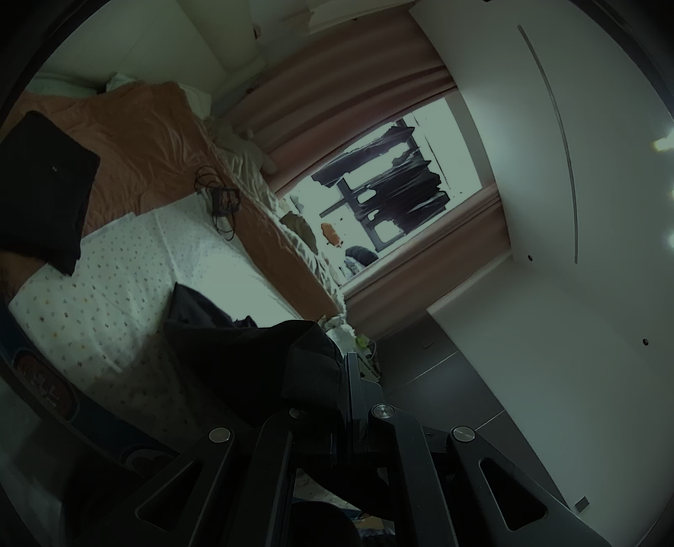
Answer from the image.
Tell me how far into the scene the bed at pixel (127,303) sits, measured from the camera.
~1.1 ft
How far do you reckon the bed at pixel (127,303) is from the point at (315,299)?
~3.4 ft
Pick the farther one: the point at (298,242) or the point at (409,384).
the point at (409,384)
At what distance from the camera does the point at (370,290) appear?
~7.2 ft
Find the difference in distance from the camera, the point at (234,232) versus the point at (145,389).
~2.3 ft
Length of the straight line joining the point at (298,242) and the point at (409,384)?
~4.9 ft
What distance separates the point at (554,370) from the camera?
~4.4 ft
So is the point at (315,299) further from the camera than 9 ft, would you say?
no
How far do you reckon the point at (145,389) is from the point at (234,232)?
~2.7 ft
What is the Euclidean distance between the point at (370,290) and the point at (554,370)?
~5.5 ft
